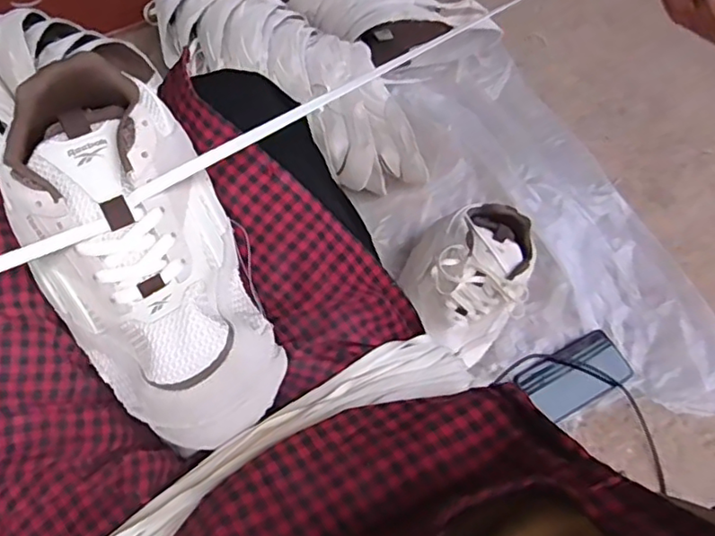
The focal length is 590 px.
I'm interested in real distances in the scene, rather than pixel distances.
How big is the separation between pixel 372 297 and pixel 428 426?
112 mm

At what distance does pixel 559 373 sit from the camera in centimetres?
86.0

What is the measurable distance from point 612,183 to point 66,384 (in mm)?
859

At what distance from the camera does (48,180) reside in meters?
0.330

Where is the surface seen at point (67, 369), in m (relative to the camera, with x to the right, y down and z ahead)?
(-0.189, 0.067, 0.361)

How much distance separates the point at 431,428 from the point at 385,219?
524 mm

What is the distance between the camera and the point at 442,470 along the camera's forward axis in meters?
0.320

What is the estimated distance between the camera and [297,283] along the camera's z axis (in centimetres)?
41.0

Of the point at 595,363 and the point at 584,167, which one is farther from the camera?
the point at 584,167

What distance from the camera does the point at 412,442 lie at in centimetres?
32.9

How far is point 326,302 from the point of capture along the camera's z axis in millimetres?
409

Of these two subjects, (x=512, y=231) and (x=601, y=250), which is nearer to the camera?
(x=512, y=231)

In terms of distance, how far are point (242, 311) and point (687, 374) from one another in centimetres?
72.2

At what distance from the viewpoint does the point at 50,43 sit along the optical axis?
753mm

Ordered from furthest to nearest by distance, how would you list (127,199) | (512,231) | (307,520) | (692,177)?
(692,177) > (512,231) > (127,199) > (307,520)

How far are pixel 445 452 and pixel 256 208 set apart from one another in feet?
0.652

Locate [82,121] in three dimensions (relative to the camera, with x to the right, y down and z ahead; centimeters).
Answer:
(-17.3, -9.1, 34.5)

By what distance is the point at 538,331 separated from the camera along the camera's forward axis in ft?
2.878

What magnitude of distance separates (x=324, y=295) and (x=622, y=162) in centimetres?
77.9

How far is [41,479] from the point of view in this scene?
328mm

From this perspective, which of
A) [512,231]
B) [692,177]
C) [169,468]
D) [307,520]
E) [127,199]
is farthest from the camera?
[692,177]

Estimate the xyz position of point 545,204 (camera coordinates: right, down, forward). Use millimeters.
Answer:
(261, -92, 898)

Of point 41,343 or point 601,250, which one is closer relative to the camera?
point 41,343
